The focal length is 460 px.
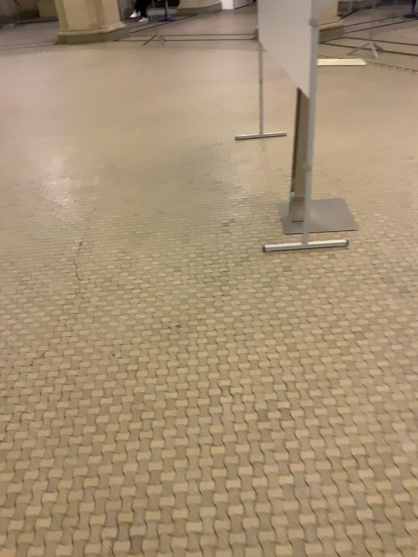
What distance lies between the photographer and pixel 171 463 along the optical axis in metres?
1.45

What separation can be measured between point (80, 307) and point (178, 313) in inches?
18.9

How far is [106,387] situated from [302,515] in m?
0.82

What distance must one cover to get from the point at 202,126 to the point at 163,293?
2.59 m

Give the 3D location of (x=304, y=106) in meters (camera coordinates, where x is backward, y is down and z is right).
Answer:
(-2.38, -0.85, 0.50)

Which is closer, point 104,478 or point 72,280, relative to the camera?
point 104,478

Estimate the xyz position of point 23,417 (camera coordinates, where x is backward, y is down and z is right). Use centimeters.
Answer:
(-165, 52, -66)

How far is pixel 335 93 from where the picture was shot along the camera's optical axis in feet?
16.1

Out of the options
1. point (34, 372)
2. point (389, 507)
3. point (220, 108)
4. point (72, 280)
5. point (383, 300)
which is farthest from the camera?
point (220, 108)

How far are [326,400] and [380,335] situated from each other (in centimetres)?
41

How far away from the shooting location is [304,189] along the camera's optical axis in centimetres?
244

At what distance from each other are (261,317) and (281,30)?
1528mm

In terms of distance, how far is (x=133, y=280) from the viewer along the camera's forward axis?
231 cm

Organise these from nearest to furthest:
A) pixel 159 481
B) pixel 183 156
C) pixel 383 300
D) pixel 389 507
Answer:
pixel 389 507 < pixel 159 481 < pixel 383 300 < pixel 183 156

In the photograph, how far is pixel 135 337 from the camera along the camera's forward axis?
1.96 m

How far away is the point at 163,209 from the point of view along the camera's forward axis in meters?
2.94

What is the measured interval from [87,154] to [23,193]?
792mm

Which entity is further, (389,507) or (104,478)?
(104,478)

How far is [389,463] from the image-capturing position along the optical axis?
139 centimetres

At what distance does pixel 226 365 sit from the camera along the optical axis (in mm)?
1775

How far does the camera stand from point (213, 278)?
2262 mm

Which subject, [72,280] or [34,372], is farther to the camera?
[72,280]

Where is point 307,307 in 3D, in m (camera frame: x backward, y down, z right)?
(-2.02, 0.15, 0.43)
